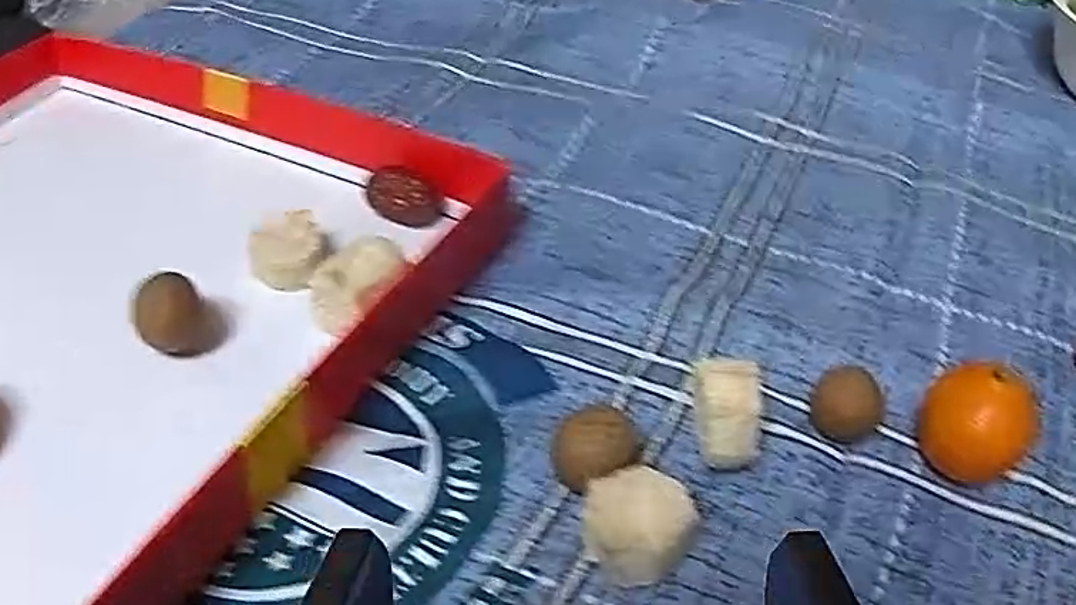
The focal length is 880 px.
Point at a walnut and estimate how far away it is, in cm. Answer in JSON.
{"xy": [595, 447], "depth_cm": 21.8}
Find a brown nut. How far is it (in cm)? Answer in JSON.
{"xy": [168, 312], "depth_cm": 23.6}
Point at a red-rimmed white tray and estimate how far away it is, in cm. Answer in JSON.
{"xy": [303, 433], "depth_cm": 22.0}
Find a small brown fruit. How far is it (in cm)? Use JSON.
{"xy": [847, 400], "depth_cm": 23.4}
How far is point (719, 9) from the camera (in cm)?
45.9
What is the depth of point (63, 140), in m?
0.336
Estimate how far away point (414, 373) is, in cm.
25.7
